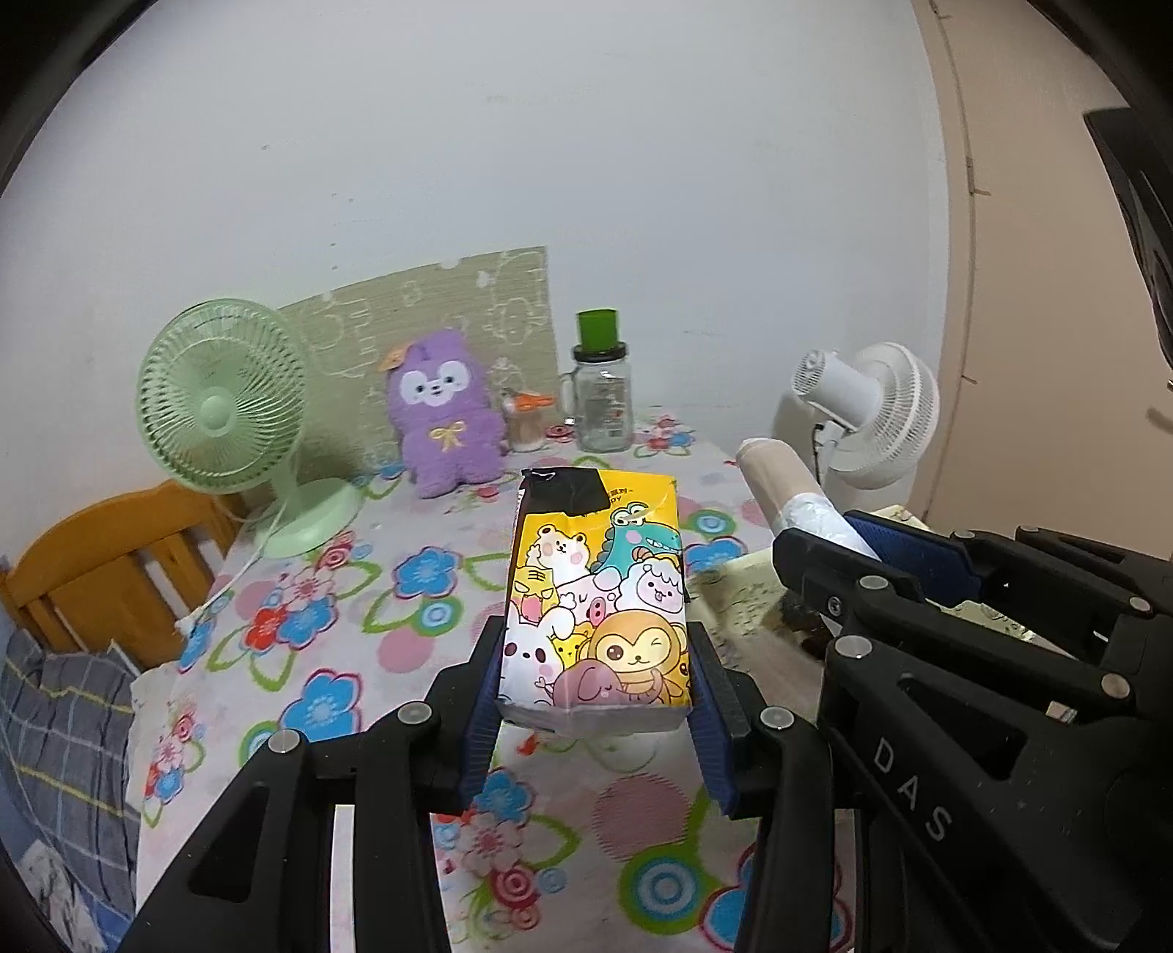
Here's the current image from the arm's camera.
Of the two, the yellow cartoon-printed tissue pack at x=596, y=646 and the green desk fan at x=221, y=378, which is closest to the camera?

The yellow cartoon-printed tissue pack

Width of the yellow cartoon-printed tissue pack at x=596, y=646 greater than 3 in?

No

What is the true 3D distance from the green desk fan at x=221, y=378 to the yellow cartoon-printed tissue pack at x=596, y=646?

Roughly 452 mm

